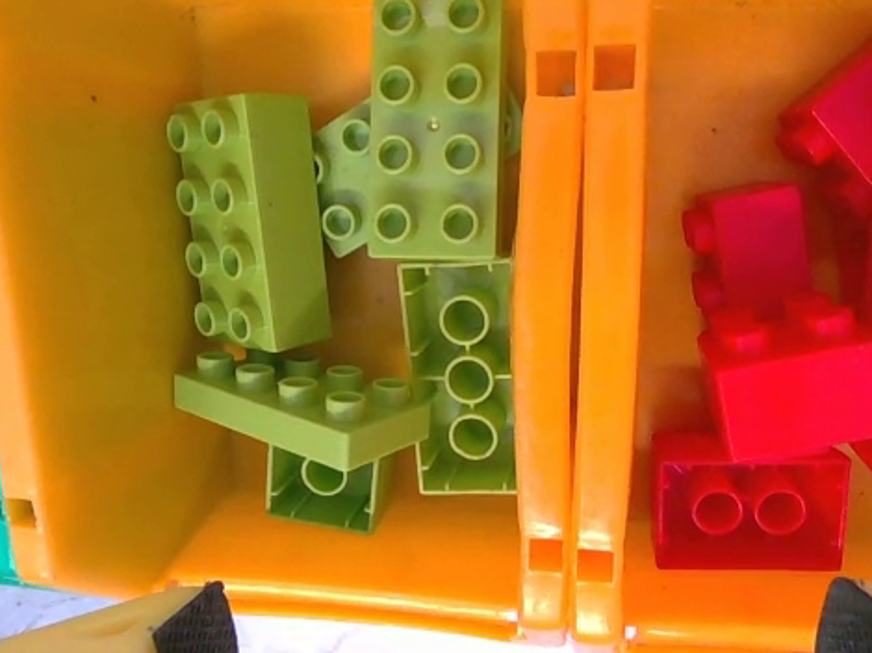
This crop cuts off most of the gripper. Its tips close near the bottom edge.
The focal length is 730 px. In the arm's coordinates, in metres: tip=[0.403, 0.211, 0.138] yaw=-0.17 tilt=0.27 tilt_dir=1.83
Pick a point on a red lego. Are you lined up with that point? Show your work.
Red lego: at (730, 516)
Going straight down, the gripper lands at: (550, 485)
Error right in the picture ≈ 0.043 m
Error up in the picture ≈ -0.030 m
Picture right, in the arm's axes = (cos(yaw), sin(yaw)) = (cos(-0.17), sin(-0.17)) = (0.986, -0.169)
Picture up, in the arm's axes = (-sin(yaw), cos(yaw)) = (0.169, 0.986)
Move = error right × picture right + error up × picture up = 0.043 × (0.986, -0.169) + (-0.030) × (0.169, 0.986) = (0.037, -0.037) m
Goal = tip + move = (0.403, 0.211) + (0.037, -0.037) = (0.440, 0.174) m
Distance to move = √(0.037² + (-0.037)²) = 0.052 m
Lined up (within 0.02 m)? 0.052 ≥ 0.02, so no
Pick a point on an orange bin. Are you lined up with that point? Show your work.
Orange bin: at (86, 15)
Going straight down, the gripper lands at: (550, 485)
Error right in the picture ≈ -0.101 m
Error up in the picture ≈ 0.092 m
Picture right, in the arm's axes = (cos(yaw), sin(yaw)) = (cos(-0.17), sin(-0.17)) = (0.986, -0.169)
Picture up, in the arm's axes = (-sin(yaw), cos(yaw)) = (0.169, 0.986)
Move = error right × picture right + error up × picture up = -0.101 × (0.986, -0.169) + 0.092 × (0.169, 0.986) = (-0.084, 0.108) m
Goal = tip + move = (0.403, 0.211) + (-0.084, 0.108) = (0.319, 0.319) m
Distance to move = √((-0.084)² + 0.108²) = 0.137 m
Lined up (within 0.02 m)? 0.137 ≥ 0.02, so no
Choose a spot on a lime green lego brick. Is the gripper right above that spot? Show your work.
Lime green lego brick: at (247, 201)
Going straight down, the gripper lands at: (550, 485)
Error right in the picture ≈ -0.076 m
Error up in the picture ≈ 0.052 m
Picture right, in the arm's axes = (cos(yaw), sin(yaw)) = (cos(-0.17), sin(-0.17)) = (0.986, -0.169)
Picture up, in the arm's axes = (-sin(yaw), cos(yaw)) = (0.169, 0.986)
Move = error right × picture right + error up × picture up = -0.076 × (0.986, -0.169) + 0.052 × (0.169, 0.986) = (-0.066, 0.064) m
Goal = tip + move = (0.403, 0.211) + (-0.066, 0.064) = (0.337, 0.275) m
Distance to move = √((-0.066)² + 0.064²) = 0.092 m
Lined up (within 0.02 m)? 0.092 ≥ 0.02, so no
